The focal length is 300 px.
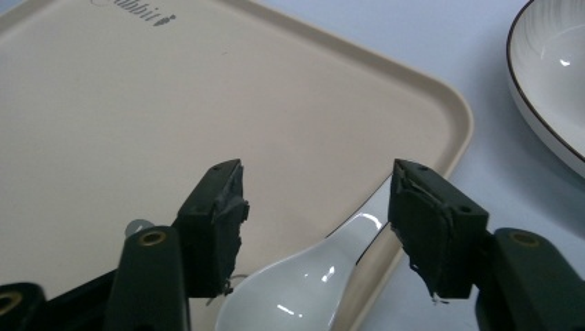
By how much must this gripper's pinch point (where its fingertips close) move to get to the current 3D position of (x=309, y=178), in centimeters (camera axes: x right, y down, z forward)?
(0.2, 0.1, 6.5)

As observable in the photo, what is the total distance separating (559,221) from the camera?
6.08 inches

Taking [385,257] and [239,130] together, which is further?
[239,130]

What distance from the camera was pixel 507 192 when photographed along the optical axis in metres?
0.16

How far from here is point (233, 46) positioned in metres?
0.23

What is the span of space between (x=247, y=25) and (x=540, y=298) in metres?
0.25

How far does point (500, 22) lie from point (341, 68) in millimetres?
126

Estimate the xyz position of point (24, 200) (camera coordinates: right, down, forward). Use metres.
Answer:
(-0.171, 0.023, 0.190)

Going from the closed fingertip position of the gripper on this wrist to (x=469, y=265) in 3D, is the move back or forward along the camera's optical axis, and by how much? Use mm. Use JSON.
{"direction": "back", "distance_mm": 41}

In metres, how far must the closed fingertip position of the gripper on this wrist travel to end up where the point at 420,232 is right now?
0.04

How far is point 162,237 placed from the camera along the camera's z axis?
0.07m

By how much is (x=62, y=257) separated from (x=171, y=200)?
6.7 cm

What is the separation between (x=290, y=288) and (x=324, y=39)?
0.17 metres

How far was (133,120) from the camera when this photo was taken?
211 mm

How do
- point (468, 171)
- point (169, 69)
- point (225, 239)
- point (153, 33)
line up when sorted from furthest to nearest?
1. point (153, 33)
2. point (169, 69)
3. point (468, 171)
4. point (225, 239)

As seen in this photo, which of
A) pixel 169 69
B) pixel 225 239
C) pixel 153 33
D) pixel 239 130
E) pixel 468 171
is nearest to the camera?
pixel 225 239

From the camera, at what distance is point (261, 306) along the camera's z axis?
0.14m

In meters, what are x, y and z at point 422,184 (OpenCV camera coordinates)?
(0.036, 0.005, 0.082)

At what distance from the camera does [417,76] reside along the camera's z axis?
7.59 inches

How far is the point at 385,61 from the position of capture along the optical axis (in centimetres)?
20.1

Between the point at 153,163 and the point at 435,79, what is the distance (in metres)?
0.19

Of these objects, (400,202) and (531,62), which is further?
(531,62)

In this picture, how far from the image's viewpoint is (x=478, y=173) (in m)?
0.17

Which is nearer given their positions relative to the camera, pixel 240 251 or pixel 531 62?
pixel 240 251

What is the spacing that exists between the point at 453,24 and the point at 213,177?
231mm

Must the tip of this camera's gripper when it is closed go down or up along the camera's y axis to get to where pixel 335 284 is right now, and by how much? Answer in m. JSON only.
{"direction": "down", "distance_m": 0.052}

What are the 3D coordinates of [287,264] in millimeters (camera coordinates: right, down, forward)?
(-2, 49, 147)
